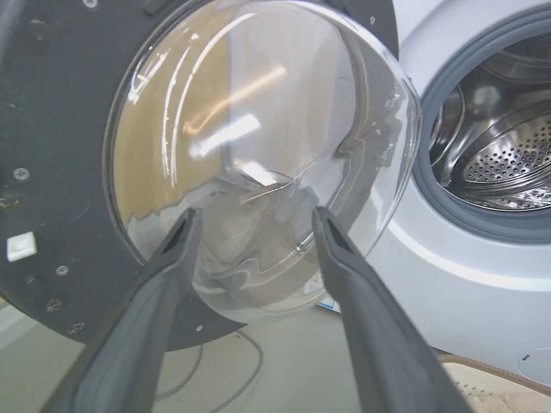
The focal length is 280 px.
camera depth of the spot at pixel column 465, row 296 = 53.2cm
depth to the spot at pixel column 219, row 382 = 57.7cm
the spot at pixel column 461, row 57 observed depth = 38.7cm
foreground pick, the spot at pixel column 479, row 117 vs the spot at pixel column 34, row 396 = the spot at pixel column 34, row 396
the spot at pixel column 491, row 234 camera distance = 47.9cm
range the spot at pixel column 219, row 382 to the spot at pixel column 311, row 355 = 20.6cm
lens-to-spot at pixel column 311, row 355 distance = 63.3cm
